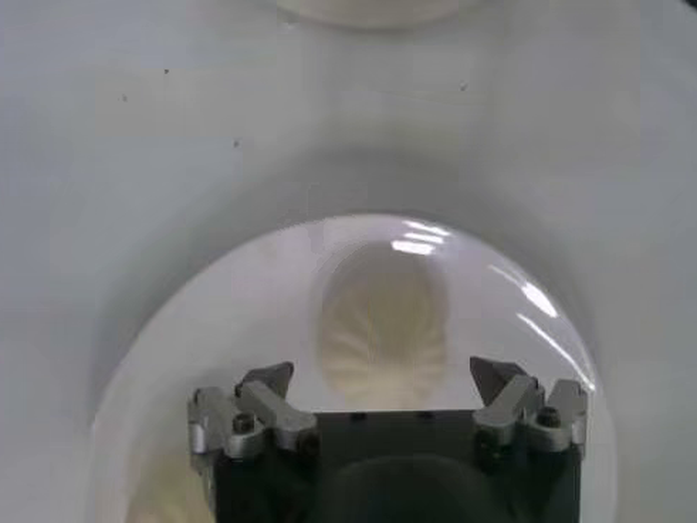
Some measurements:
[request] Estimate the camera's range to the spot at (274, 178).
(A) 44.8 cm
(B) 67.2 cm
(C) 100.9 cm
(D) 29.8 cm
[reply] (D)
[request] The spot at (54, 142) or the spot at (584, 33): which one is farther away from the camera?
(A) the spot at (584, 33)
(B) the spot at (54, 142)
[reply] (A)
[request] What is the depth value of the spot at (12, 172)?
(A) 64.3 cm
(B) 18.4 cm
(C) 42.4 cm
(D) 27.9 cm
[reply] (D)
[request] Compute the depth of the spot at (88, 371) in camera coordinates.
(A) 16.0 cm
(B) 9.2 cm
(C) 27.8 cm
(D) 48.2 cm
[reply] (C)
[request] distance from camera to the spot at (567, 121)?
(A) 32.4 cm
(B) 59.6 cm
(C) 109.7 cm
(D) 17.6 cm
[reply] (A)
